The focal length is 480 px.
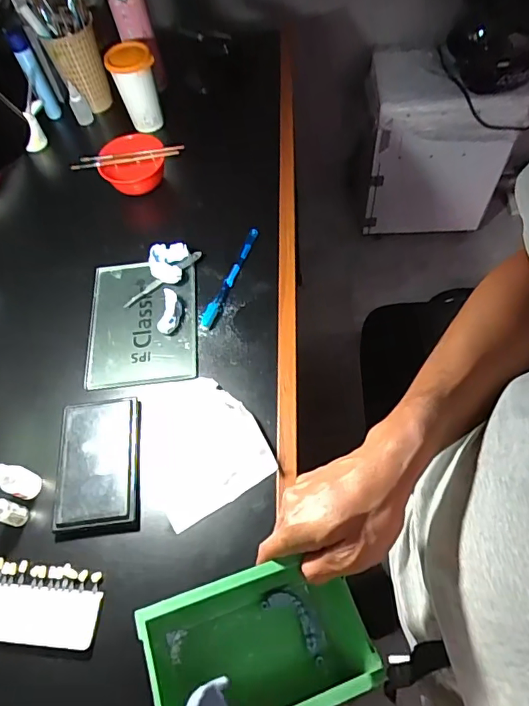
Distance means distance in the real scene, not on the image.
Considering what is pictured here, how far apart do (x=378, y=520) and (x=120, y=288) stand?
52.3 cm

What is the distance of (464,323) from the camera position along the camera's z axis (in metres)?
0.40

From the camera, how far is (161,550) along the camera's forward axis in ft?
1.77

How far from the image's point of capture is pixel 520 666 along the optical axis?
0.29 metres

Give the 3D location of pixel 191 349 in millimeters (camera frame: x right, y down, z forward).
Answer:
(-100, -5, 662)

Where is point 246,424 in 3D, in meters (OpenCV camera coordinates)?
(-0.021, 0.086, 0.584)

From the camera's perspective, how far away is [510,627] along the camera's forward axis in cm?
29.6

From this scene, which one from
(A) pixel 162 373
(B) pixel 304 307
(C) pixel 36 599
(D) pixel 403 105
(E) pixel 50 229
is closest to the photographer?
(C) pixel 36 599

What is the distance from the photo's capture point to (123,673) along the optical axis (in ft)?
1.62

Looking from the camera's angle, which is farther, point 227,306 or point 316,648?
point 227,306

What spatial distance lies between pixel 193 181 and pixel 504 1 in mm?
808

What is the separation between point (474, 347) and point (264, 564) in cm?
23.9

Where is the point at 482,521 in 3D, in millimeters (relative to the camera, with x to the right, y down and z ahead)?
(148, 114, 328)

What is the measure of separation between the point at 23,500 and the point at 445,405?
494 mm

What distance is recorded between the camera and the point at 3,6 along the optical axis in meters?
0.81

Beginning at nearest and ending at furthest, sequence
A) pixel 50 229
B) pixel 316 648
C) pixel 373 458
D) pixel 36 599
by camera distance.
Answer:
pixel 373 458, pixel 316 648, pixel 36 599, pixel 50 229

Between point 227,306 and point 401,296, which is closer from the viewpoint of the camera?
point 227,306

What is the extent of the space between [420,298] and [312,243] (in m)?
0.46

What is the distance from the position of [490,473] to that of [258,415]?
31.0 centimetres

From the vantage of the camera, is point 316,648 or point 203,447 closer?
point 316,648

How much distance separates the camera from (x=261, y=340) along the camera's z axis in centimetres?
65.5

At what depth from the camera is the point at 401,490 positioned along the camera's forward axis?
35.0cm

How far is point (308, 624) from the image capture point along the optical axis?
41.3cm
